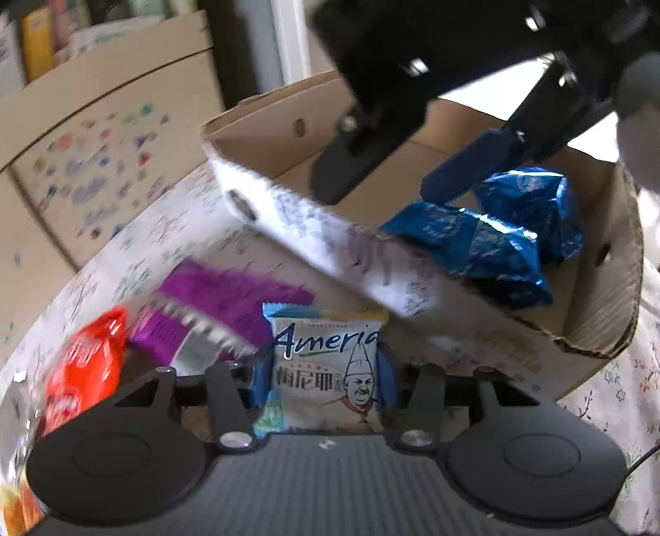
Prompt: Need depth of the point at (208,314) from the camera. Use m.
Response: 0.163 m

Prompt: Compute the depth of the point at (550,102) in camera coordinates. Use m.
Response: 0.079 m

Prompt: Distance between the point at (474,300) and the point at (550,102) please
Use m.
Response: 0.088 m

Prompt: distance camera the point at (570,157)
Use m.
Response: 0.181 m

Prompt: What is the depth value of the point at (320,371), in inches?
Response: 5.3 in

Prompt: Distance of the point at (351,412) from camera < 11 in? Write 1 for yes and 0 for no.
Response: 1

